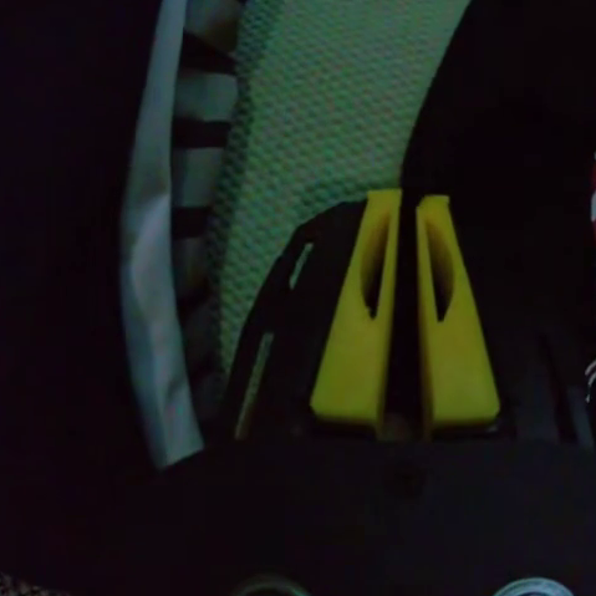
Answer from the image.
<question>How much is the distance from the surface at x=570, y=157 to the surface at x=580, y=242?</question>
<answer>64 millimeters</answer>
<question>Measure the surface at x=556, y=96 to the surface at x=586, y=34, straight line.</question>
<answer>78 millimeters</answer>
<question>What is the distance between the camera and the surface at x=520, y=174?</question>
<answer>188 millimeters</answer>
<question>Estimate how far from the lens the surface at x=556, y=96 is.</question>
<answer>171 millimeters</answer>
